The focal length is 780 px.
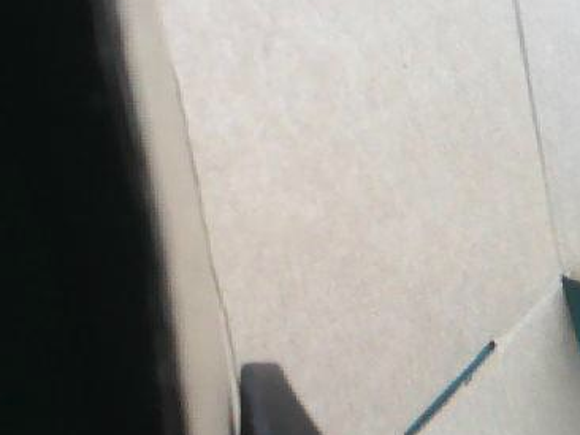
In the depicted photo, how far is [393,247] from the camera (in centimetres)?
19.8

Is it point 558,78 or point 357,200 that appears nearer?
point 357,200

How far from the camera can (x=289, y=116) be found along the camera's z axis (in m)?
0.173

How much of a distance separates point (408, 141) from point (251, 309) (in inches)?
2.82

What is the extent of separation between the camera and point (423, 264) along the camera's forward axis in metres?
0.208

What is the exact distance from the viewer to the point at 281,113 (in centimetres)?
17.1

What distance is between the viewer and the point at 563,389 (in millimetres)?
261

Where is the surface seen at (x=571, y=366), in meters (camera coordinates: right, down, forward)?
(0.091, 0.049, 0.267)

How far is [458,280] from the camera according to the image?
22.0cm

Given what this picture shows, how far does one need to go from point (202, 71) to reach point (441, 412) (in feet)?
0.365

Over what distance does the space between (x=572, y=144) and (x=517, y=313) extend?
7.2cm

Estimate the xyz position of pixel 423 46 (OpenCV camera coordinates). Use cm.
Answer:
(3.6, -4.6, 21.6)

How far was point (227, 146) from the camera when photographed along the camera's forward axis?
158 millimetres

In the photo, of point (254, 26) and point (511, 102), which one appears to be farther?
point (511, 102)

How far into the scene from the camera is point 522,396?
24.1 centimetres

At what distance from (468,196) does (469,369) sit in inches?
1.89

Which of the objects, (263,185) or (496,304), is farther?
(496,304)

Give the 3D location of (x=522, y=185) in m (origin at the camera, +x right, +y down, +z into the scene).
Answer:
(0.071, -0.010, 0.251)

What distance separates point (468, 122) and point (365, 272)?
66mm

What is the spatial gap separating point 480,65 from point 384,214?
6.9cm

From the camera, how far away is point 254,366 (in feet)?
0.377
